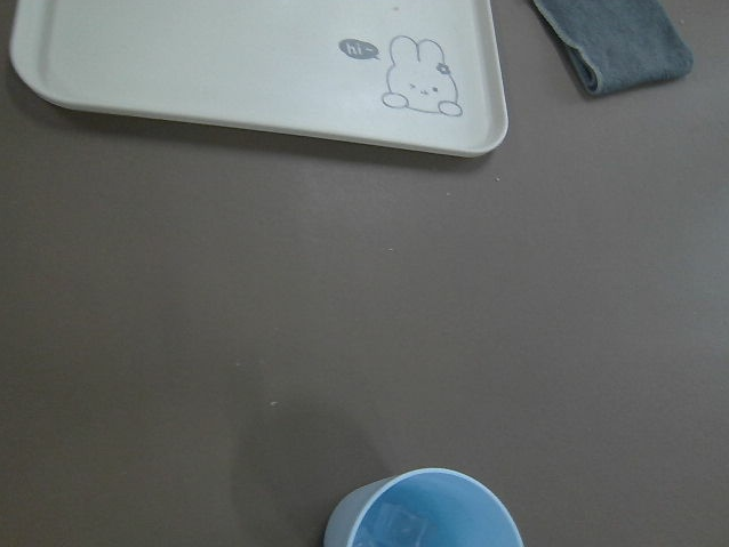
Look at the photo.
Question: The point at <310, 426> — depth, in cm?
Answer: Its depth is about 28.6 centimetres.

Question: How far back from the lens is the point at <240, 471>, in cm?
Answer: About 27.0 centimetres.

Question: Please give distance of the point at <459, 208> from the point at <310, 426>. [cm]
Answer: Approximately 17.2 centimetres.

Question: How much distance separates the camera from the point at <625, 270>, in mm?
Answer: The point at <625, 270> sits about 379 millimetres away.

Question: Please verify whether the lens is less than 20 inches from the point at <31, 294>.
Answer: yes

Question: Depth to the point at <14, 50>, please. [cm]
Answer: The depth is 29.3 centimetres.

